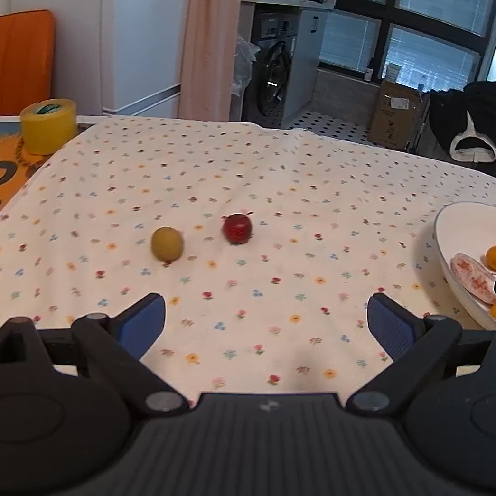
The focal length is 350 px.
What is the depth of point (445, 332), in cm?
8.4
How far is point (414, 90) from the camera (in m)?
2.322
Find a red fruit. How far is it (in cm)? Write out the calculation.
Pixel: (236, 228)
Edges: (237, 213), (237, 244)
Size in the image = 244 - 213 = 31 px
Real size ≈ 2.6 cm
Distance from the camera = focal length * real size / size in the image = 350 * 2.6 / 31 = 29.4 cm
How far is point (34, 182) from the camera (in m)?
0.305
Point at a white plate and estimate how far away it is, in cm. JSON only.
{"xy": [467, 228], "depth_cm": 33.9}
